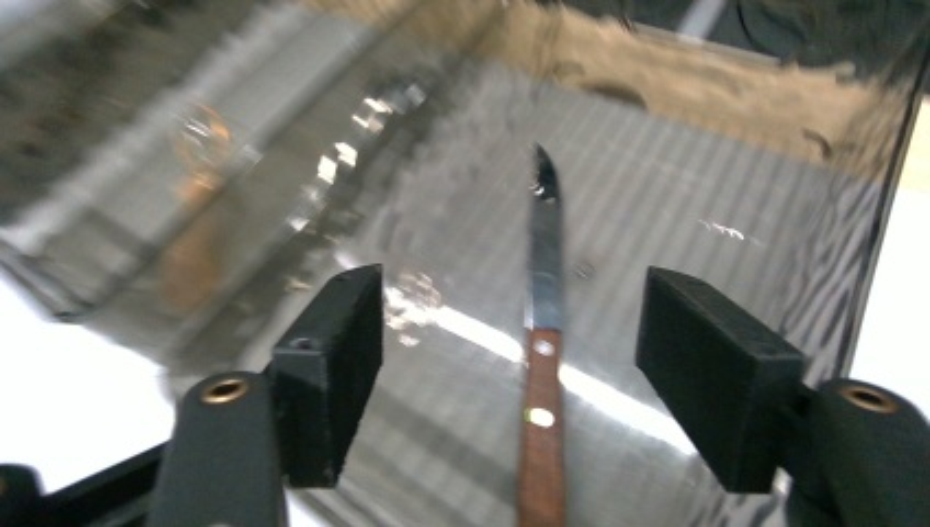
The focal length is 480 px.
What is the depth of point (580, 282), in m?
0.215
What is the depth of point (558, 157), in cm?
25.4
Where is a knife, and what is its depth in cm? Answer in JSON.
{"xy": [540, 492], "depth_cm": 17.1}
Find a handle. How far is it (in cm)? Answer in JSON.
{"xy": [540, 438], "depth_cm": 18.0}
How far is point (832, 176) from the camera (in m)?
0.229
